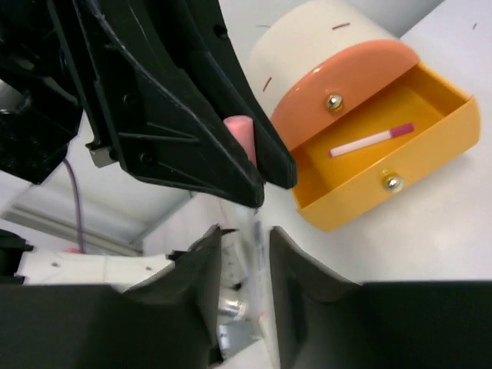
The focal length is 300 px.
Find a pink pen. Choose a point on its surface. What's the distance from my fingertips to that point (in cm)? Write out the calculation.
Where the fingertips would meet: pixel (246, 232), depth ≈ 14.9 cm
Pink pen: pixel (407, 128), depth ≈ 40.5 cm
Ahead = object depth - fingertip depth = 40.5 - 14.9 = 25.6 cm
Right of the fingertips ≈ 21.3 cm
Down from the fingertips ≈ -10.2 cm
Total distance = √(ahead² + right² + down²) = √(25.6² + 21.3² + (-10.2)²) = 34.8 cm
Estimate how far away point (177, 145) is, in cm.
13.9
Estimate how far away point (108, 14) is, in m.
0.12
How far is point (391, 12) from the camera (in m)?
0.67
